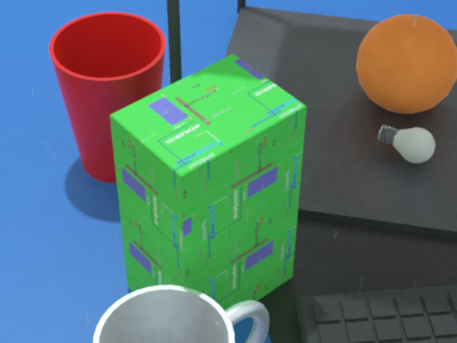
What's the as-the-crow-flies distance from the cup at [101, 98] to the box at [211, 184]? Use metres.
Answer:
Roughly 0.163 meters.
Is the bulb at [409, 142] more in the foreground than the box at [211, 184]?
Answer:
No.
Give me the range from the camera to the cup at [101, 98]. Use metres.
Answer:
Roughly 0.675 meters.
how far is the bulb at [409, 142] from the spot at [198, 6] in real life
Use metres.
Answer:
Roughly 0.293 meters.
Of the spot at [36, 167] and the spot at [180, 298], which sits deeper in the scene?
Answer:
The spot at [36, 167].
